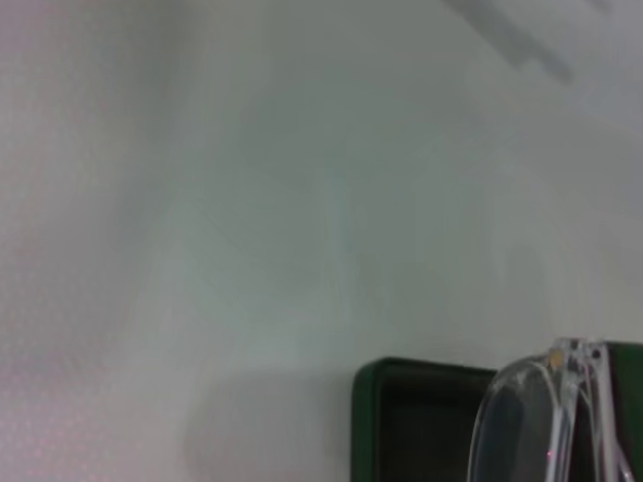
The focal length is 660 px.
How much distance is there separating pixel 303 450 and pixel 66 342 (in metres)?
0.086

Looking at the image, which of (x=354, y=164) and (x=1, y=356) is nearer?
(x=1, y=356)

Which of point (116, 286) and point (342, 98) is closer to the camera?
point (116, 286)

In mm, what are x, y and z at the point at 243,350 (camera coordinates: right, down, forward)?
(-27, 38, 230)

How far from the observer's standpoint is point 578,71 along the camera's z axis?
370 mm

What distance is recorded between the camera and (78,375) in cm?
20.4

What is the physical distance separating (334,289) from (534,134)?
0.497ft

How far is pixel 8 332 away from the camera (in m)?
0.200

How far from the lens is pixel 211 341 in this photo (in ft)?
0.741

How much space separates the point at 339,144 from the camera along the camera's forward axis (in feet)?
0.915

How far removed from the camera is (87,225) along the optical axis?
0.725ft

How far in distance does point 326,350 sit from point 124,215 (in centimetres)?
8.7

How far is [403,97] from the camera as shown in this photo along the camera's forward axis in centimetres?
30.5

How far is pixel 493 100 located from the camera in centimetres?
33.1

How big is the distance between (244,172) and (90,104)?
5.9 cm

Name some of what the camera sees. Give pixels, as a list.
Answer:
- clear lens (520,430)

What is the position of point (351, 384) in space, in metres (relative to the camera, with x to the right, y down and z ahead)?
(0.011, 0.053, 0.244)

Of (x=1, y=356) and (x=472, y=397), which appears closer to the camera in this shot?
(x=1, y=356)
